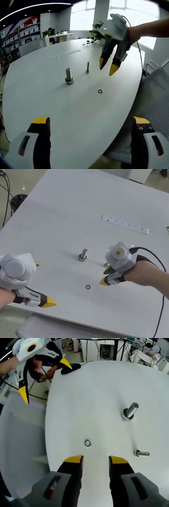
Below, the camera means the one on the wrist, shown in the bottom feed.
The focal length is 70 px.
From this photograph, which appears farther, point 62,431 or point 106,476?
point 62,431

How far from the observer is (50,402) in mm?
262

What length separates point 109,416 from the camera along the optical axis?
0.674ft

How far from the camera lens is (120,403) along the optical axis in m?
0.214

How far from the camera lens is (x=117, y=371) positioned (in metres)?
0.273

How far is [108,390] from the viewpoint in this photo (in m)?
0.238

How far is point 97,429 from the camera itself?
0.199 m

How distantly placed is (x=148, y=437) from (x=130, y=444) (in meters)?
0.074

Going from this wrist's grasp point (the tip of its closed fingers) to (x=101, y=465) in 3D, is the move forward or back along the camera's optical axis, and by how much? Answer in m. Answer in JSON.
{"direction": "forward", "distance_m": 0.043}

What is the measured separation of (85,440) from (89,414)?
75 millimetres

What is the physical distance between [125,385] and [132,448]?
0.229 meters

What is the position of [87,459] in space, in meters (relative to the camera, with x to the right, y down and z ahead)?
(0.006, 0.097, 0.177)

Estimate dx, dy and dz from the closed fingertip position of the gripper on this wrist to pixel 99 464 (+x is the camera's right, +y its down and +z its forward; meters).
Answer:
(0.019, 0.044, 0.044)

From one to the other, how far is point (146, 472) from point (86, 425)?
0.803 feet

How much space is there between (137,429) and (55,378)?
0.415 m

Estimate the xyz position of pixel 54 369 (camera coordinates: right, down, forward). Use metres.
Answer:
(-0.337, -0.549, 0.598)

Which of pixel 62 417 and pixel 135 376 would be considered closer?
pixel 62 417

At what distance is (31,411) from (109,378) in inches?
13.00

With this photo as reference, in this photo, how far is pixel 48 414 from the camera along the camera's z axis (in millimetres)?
242

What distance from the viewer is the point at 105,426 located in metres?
0.197

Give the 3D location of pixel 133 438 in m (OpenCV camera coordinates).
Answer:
(0.137, 0.044, 0.173)

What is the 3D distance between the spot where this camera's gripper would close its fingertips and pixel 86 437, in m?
0.079

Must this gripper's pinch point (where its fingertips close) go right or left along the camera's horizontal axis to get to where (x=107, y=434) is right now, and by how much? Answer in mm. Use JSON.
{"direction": "right", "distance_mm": 42}

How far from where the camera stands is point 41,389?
1.409 meters

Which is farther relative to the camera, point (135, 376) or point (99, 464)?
point (135, 376)
